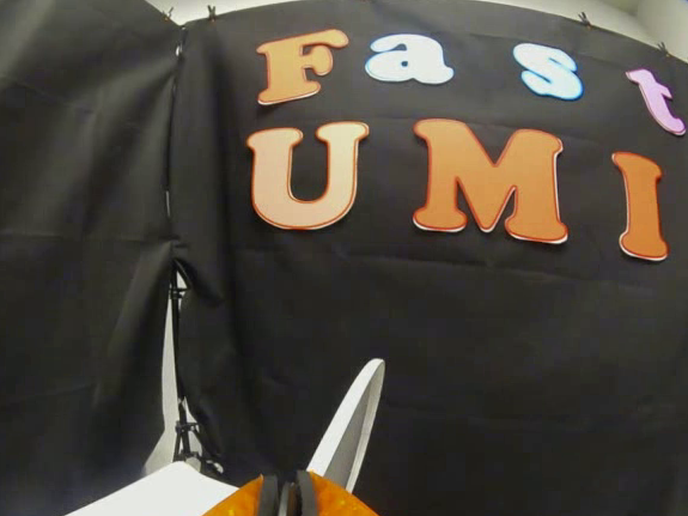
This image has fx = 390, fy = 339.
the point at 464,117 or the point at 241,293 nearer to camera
point at 464,117
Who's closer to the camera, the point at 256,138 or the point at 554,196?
point at 554,196
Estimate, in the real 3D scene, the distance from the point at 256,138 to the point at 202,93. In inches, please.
13.2
